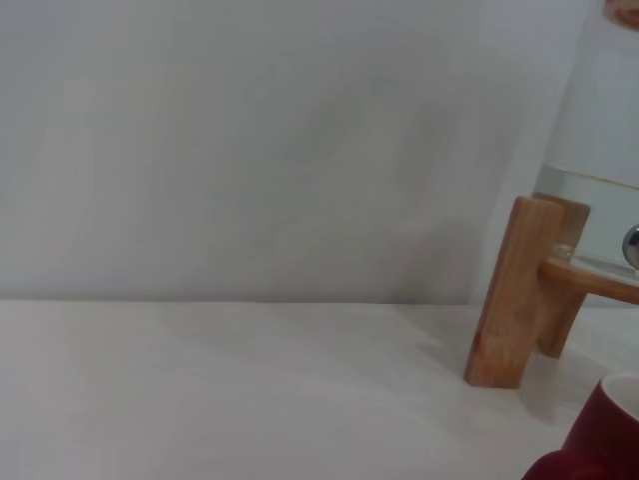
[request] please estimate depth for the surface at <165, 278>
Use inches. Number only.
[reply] 18.8
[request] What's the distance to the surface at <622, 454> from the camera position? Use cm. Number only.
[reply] 21.8
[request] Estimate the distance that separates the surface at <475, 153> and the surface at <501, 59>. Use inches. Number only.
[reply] 3.5
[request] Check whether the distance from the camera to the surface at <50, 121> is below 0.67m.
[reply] Yes
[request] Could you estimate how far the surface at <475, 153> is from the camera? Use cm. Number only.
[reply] 59.3
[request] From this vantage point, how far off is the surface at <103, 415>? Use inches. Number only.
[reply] 12.0
